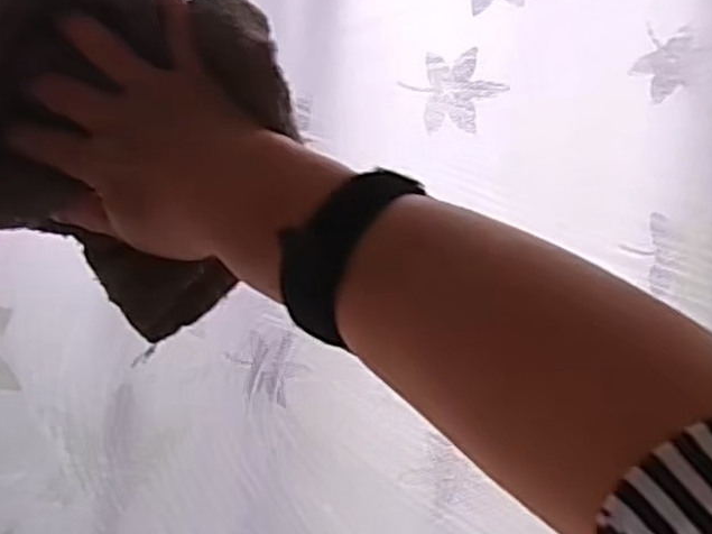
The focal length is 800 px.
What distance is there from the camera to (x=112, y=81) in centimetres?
37.2

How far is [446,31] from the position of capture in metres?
0.398

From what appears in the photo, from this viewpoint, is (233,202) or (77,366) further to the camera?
(77,366)

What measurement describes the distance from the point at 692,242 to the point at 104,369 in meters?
0.294

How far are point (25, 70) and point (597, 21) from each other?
0.283 meters

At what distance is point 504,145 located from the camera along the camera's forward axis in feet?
1.303

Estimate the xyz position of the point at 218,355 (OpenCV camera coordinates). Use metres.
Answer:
(-0.070, 0.044, 0.401)

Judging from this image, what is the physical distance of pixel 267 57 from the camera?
34.4 centimetres

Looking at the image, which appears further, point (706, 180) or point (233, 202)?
point (706, 180)

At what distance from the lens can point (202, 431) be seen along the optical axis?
1.328 ft

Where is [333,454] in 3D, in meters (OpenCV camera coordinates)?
(-0.012, 0.092, 0.404)

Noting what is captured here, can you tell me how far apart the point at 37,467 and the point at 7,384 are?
1.81 inches

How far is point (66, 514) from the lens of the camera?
40.8cm

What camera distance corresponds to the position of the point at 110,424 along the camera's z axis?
1.346ft

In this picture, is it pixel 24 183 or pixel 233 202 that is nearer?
pixel 233 202

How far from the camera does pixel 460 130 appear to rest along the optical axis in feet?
1.308

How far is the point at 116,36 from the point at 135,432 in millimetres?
202

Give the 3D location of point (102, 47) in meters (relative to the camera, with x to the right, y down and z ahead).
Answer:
(-0.125, -0.108, 0.374)

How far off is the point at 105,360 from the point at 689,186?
0.298 metres

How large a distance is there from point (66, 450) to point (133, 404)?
0.044 meters

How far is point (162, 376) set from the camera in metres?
0.397
